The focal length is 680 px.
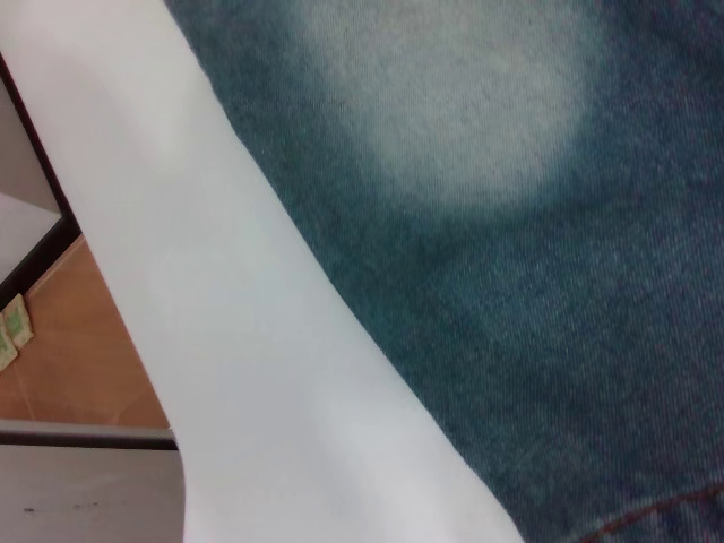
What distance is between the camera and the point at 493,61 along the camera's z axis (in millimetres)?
235

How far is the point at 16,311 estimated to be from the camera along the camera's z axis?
54.32 inches

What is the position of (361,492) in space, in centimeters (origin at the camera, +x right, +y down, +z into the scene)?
(-0.3, 7.1, 22.2)

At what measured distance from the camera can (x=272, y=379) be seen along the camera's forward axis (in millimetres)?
247

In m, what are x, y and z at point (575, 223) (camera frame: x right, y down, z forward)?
(0.062, -0.015, 0.207)

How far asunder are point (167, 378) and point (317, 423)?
7.0 cm

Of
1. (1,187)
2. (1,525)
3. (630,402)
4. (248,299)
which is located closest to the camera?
(630,402)

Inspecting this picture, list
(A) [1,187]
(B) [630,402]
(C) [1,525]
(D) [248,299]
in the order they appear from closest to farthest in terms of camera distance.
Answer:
(B) [630,402]
(D) [248,299]
(C) [1,525]
(A) [1,187]

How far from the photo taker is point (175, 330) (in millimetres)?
272

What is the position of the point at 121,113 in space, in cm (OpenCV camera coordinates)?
(-11.4, -7.4, 31.8)

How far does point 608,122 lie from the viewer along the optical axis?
8.33 inches

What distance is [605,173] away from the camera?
207 millimetres

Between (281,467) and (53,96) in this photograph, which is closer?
(281,467)

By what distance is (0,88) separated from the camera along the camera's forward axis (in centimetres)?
149.1

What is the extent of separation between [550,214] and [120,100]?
212 millimetres

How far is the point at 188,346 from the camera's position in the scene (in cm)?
26.8

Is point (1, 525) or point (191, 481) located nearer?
point (191, 481)

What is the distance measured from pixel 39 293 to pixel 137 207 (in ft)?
3.993

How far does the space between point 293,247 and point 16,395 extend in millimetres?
1282

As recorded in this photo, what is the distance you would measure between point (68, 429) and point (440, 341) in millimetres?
477

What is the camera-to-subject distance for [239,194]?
0.896ft

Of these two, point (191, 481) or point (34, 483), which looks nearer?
point (191, 481)

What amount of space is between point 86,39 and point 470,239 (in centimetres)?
23.7
